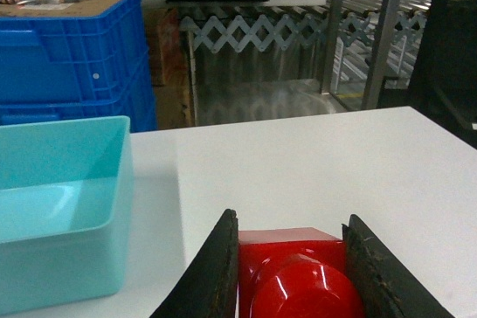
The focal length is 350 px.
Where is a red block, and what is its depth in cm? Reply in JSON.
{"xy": [297, 299], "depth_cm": 7.4}
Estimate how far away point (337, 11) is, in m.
1.385
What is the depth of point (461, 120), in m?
1.160
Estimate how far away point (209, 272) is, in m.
0.073
